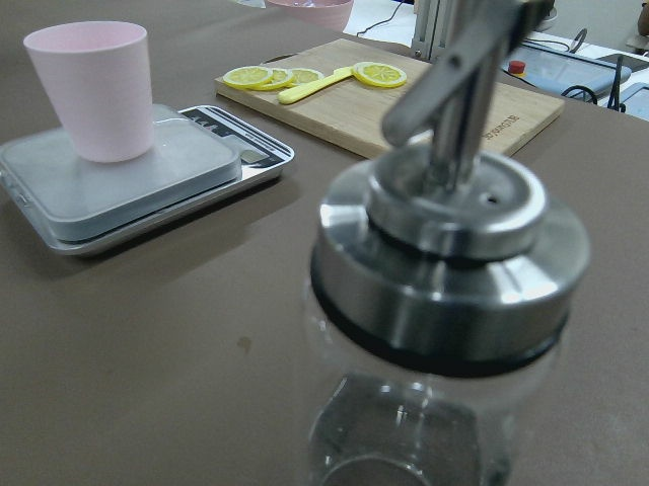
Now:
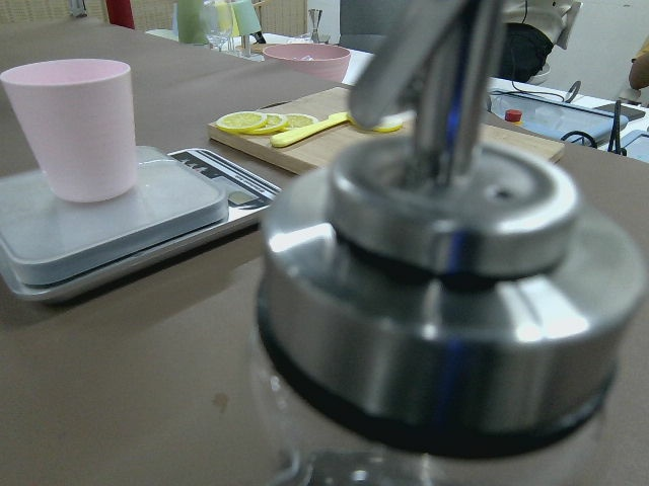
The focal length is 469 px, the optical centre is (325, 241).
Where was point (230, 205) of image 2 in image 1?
[243, 163]
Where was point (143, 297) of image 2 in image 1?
[167, 251]
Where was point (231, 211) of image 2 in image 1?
[244, 169]
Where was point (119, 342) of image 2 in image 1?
[150, 292]
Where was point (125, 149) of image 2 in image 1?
[144, 111]
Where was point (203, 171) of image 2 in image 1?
[214, 129]
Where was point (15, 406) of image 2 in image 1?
[65, 348]
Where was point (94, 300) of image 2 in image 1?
[123, 254]
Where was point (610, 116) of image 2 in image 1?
[613, 68]
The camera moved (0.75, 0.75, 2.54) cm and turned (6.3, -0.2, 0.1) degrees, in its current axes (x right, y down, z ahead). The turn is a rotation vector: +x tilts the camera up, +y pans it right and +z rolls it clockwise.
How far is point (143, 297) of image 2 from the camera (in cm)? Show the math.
Same point in image 1: (167, 251)
Lens distortion: small
Without the rotation = (167, 251) rotated by (-6.3, 0.2, -0.1) degrees = (168, 303)
Disparity in x = 168 - 143 = 25 px
Pixels from centre = 168 - 325 = -157 px
Depth = (focal length * move right - pixels from centre * move ahead) / disparity = (469 * 0.75 - (-157) * 2.54) / 25 = (351.75 - (-398.78)) / 25 = 750.53 / 25 = 30.0 cm
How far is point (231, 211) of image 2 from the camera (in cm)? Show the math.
Same point in image 1: (244, 169)
Lens distortion: small
Without the rotation = (244, 169) rotated by (-6.3, 0.2, -0.1) degrees = (246, 221)
Disparity in x = 246 - 231 = 15 px
Pixels from centre = 246 - 325 = -79 px
Depth = (focal length * move right - pixels from centre * move ahead) / disparity = (469 * 0.75 - (-79) * 2.54) / 15 = (351.75 - (-200.66)) / 15 = 552.41 / 15 = 36.8 cm
